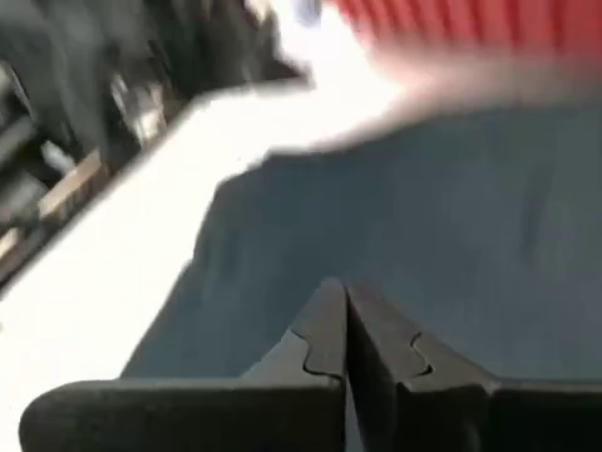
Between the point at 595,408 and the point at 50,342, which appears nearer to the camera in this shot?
the point at 595,408

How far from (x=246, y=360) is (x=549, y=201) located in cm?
24.0

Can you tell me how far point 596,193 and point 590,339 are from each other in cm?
9.4

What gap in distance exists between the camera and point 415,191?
324mm

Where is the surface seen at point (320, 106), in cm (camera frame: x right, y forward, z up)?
(2.2, 46.3, 13.7)

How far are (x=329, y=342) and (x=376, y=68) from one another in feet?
1.399

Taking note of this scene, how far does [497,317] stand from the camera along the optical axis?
23.4cm

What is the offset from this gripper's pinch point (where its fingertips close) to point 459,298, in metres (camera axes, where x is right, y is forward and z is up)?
(0.089, 0.144, -0.026)

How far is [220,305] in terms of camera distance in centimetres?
36.3

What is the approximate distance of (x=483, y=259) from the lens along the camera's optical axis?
0.260 metres

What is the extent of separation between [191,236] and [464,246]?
29.4cm

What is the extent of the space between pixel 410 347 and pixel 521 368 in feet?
0.600

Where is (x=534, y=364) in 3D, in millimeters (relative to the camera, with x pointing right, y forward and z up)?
(122, 209, -72)

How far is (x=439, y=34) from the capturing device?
36.8 cm

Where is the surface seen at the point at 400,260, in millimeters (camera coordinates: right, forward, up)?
(72, 293, -25)

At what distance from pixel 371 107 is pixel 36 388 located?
18.34 inches

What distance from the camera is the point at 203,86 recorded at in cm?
25.0

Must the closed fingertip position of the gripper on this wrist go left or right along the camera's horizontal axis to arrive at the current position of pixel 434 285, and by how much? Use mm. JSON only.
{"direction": "right", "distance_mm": 77}

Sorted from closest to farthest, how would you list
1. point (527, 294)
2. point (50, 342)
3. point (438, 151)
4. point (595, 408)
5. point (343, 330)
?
point (595, 408) → point (343, 330) → point (527, 294) → point (438, 151) → point (50, 342)

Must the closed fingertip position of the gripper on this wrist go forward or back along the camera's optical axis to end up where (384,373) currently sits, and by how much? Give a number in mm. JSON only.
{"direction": "back", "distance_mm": 43}

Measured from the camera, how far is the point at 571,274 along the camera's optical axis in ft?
0.742

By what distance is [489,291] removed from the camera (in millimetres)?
245

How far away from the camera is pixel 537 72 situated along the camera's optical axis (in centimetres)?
32.8

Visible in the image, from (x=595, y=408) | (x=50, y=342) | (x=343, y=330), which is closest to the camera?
(x=595, y=408)

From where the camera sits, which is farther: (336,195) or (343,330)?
(336,195)

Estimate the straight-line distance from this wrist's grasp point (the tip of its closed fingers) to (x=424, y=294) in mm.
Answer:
175

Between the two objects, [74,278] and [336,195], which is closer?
[336,195]
